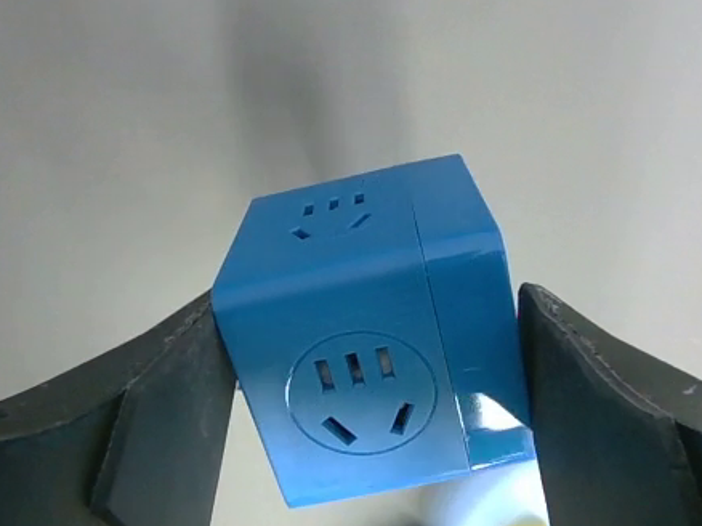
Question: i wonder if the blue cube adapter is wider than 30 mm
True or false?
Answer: true

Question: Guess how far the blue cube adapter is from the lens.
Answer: Around 124 mm.

